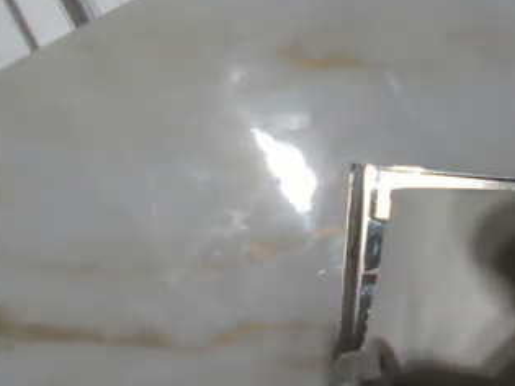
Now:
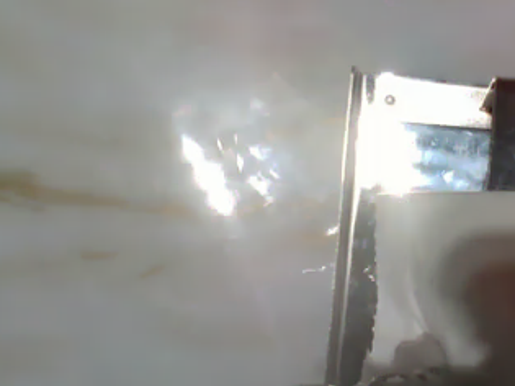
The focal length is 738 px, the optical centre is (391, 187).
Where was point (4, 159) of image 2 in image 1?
out of view
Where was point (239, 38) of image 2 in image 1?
[220, 145]
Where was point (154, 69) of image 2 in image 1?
[128, 185]
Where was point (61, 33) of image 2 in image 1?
[25, 151]
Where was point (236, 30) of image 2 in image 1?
[216, 136]
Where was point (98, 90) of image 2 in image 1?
[68, 212]
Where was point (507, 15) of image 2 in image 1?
out of view
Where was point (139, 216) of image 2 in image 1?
[118, 349]
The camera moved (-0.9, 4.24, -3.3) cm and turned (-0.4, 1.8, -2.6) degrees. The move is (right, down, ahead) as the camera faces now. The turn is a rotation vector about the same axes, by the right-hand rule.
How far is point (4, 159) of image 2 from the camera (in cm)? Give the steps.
In image 1: out of view, so can't triangulate
Depth ≈ 30.8 cm
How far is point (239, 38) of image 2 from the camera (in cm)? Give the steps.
In image 1: (220, 145)
Lens distortion: small
With the camera's turn undone = (220, 145) rotated by (0.4, -1.8, 2.6) degrees = (198, 131)
Disparity in y = 131 − 38 = 93 px
Pixels from centre = 131 − 187 = -56 px
Depth = (focal length × move down − pixels from centre × move ahead) / disparity = (738 × 4.24 − (-56) × (-3.3)) / 93 = (3129.12 − 184.8) / 93 = 2944.32 / 93 = 31.7 cm
